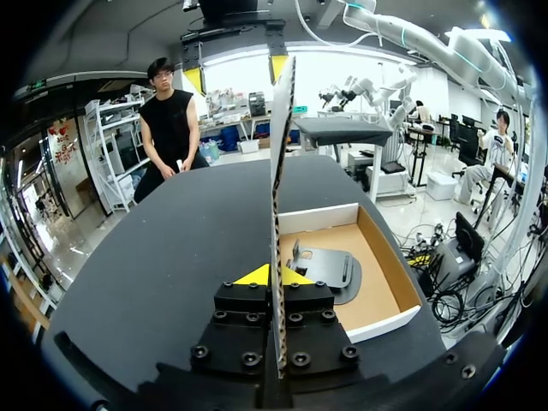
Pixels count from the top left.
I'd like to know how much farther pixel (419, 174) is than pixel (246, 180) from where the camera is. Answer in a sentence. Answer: Pixel (419, 174) is 1.26 m farther back.
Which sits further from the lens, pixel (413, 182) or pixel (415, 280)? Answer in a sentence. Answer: Pixel (413, 182) is more distant.
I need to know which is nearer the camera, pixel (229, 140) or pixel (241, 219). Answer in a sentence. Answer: Pixel (241, 219) is nearer the lens.
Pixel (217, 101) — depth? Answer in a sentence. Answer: That's 4.25 m.
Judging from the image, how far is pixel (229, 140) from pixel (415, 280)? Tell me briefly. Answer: About 4.62 m, straight-line.
